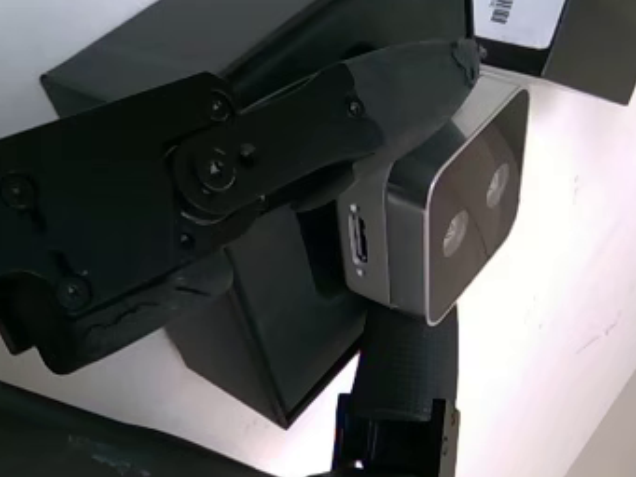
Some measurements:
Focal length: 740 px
What distance is the surface at [498, 293] from the camera at?
a. 0.847 meters b. 0.410 meters
Answer: b
Compute the depth of the surface at [64, 157] in camera coordinates.
a. 0.173 meters b. 0.055 meters c. 0.081 meters d. 0.118 meters
Answer: c
please estimate depth for the surface at [131, 122]
a. 0.087 meters b. 0.047 meters
Answer: a
Range to the surface at [75, 60]?
a. 0.155 meters b. 0.268 meters c. 0.089 meters
Answer: a
Guess how far the surface at [247, 161] is from the lens.
a. 0.095 meters b. 0.049 meters
Answer: a
Estimate depth: the surface at [383, 2].
a. 0.163 meters b. 0.081 meters
Answer: a
Estimate the camera's range to the surface at [276, 377].
a. 0.097 meters b. 0.172 meters
Answer: b
